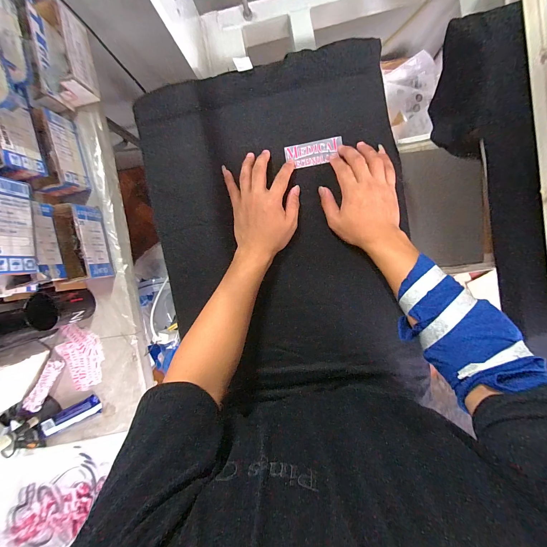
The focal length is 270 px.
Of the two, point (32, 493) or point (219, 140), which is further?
point (32, 493)

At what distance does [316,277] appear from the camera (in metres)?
0.46

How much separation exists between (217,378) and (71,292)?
0.45 m

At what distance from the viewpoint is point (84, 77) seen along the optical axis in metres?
0.54

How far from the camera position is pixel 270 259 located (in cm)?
41.1

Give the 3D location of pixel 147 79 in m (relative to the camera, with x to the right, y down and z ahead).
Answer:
(-0.345, -0.531, 0.731)

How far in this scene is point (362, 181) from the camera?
0.38 m

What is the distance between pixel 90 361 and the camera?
0.65 metres

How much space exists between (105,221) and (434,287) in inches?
26.17

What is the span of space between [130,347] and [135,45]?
745 mm

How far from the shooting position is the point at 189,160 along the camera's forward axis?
1.446ft

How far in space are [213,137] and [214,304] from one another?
273 millimetres

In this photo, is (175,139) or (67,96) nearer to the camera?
(175,139)

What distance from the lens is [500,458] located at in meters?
0.29

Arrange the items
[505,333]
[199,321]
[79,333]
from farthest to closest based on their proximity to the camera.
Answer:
[79,333] > [199,321] > [505,333]

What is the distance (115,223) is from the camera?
626 millimetres

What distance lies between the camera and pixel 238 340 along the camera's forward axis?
14.94 inches

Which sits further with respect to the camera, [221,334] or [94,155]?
[94,155]

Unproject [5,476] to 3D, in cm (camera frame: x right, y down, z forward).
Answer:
(-71.4, 54.2, 71.3)

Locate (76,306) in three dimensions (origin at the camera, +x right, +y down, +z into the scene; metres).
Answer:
(-0.447, 0.076, 0.607)

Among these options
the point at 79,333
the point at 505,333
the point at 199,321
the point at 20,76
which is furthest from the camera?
the point at 79,333

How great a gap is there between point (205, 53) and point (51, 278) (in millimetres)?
533

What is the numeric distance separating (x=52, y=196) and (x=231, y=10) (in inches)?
21.62
